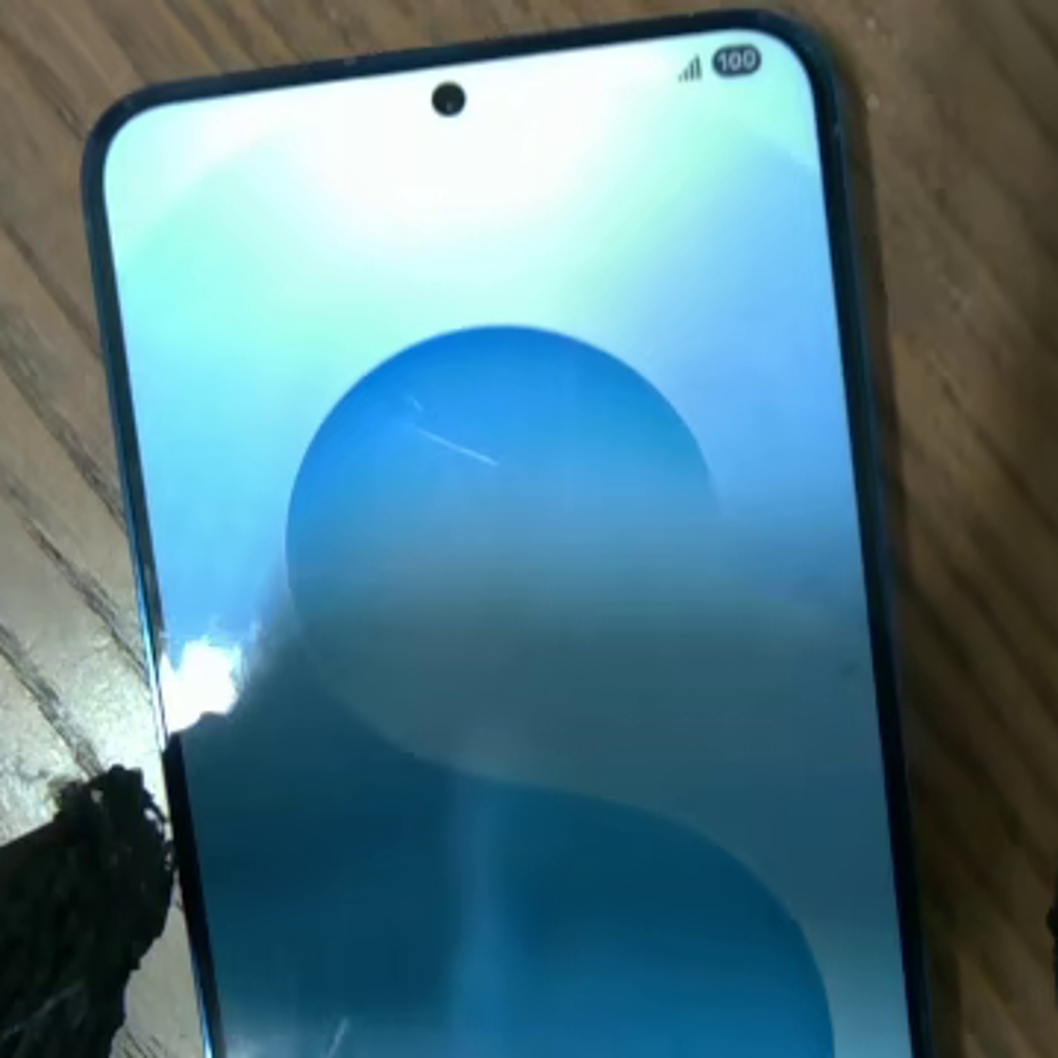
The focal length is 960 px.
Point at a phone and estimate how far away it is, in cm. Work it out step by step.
Location: (474, 268)
Edges: (144, 606), (880, 527)
Span in pixels = √((880 - 144)² + (606 - 527)²) = 740 px
Real span ≈ 7.8 cm
Depth = focal length × real span / span in pixels = 960 × 7.8 / 740 = 10.1 cm
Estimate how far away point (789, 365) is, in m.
0.100
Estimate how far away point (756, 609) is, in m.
0.101
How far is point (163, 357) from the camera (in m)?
0.098
